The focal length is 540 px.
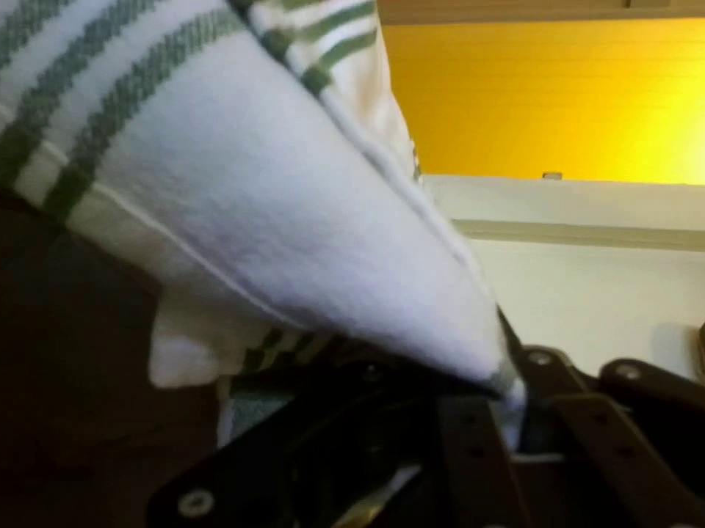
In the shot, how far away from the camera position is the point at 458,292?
0.110m

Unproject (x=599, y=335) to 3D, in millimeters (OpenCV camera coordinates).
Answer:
(270, 78, 581)

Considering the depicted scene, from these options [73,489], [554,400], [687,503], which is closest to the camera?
[687,503]

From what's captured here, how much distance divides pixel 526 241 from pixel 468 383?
588 millimetres

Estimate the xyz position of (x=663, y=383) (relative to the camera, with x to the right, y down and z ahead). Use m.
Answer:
(0.066, 0.026, 0.113)

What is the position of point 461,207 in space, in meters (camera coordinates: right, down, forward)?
(0.140, -0.072, 0.687)

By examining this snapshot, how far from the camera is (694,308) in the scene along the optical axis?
584 millimetres

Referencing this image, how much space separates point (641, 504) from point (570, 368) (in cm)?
5.2

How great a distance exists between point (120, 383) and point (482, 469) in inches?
13.68

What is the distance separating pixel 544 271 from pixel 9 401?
1.762 ft

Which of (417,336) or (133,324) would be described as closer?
(417,336)

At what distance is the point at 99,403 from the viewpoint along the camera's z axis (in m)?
0.368

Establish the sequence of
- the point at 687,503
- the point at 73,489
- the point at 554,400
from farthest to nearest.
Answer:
the point at 73,489
the point at 554,400
the point at 687,503

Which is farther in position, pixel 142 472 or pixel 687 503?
pixel 142 472

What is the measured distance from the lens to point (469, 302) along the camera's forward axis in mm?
111

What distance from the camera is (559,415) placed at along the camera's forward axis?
3.88 inches

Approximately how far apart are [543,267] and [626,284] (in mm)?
92

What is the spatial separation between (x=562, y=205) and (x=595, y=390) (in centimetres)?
58.6

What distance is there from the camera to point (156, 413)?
37.1 cm

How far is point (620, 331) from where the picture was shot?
22.85 inches

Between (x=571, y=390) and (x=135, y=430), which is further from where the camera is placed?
(x=135, y=430)

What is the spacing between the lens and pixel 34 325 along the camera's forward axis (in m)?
0.377

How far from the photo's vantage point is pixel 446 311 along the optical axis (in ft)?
0.350
